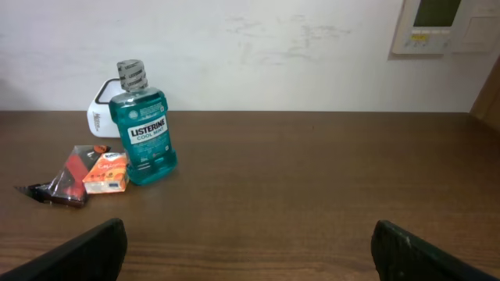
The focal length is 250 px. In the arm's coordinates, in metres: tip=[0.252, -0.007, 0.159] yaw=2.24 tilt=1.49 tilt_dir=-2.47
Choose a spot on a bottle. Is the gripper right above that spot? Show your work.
Bottle: at (147, 136)
Where the gripper would land: below the picture
Gap right in the picture ≈ -0.142 m
Gap up in the picture ≈ 0.243 m
Picture right, in the arm's axes = (cos(yaw), sin(yaw)) = (cos(2.24), sin(2.24)) = (-0.620, 0.784)
Picture up, in the arm's axes = (-sin(yaw), cos(yaw)) = (-0.784, -0.620)
Move = gap right * picture right + gap up * picture up = -0.142 * (-0.620, 0.784) + 0.243 * (-0.784, -0.620) = (-0.102, -0.262) m
Target = tip + move = (0.252, -0.007) + (-0.102, -0.262) = (0.150, -0.269) m
Distance to move = sqrt((-0.102)^2 + (-0.262)^2) = 0.281 m
Lined up (within 0.02 m)? 0.281 >= 0.02, so no
